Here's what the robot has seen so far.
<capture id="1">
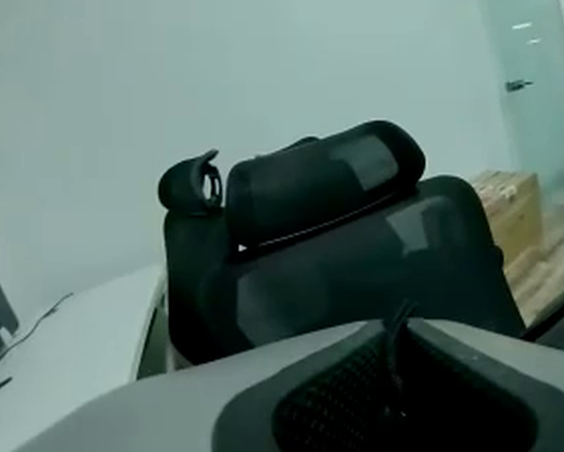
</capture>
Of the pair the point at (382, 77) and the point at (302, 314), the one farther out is the point at (382, 77).
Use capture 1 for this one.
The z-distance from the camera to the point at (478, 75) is 1.7 m.
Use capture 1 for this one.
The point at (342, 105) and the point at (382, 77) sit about 0.3 m from each other.
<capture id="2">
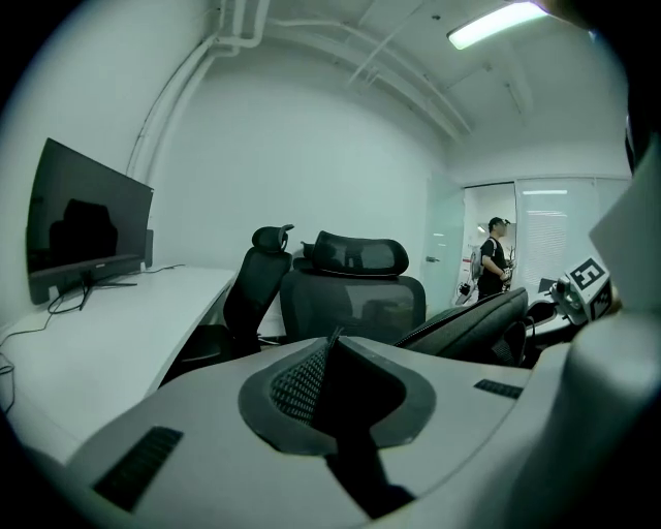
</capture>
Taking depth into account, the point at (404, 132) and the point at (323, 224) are 2.0 m apart.
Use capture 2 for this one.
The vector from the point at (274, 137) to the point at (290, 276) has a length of 1.5 m.
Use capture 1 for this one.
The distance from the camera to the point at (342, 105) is 1.5 m.
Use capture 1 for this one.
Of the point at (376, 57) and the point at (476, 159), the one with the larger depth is the point at (476, 159).
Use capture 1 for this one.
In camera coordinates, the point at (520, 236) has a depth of 1.6 m.
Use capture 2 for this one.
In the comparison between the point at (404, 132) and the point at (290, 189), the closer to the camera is the point at (290, 189).
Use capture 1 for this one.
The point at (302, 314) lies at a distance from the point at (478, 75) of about 2.1 m.
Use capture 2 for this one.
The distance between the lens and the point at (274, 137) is 1.2 m.
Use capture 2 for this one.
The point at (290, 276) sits 0.5 m from the camera.
